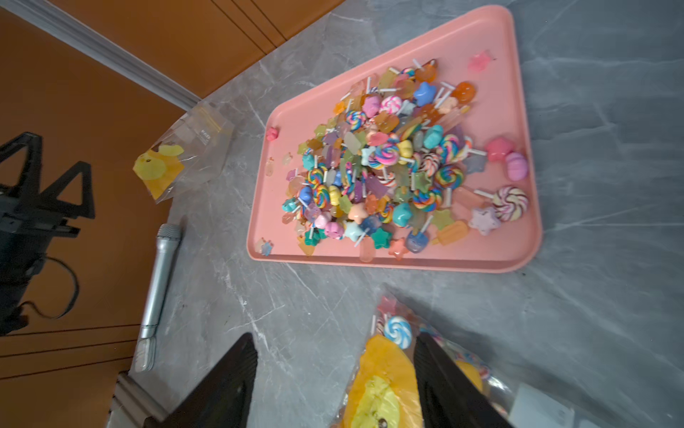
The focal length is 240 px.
estimated depth of the pink tray at pixel <519, 241>: 8.0 inches
fingertip-to-pink tray at pixel <519, 241> lateral offset: 6.1 inches right
the candies at pixel <389, 159> left-right relation to gripper: Right
forward gap from the jaw tips along the approach axis to the candies at pixel <389, 159>: 7.0 inches
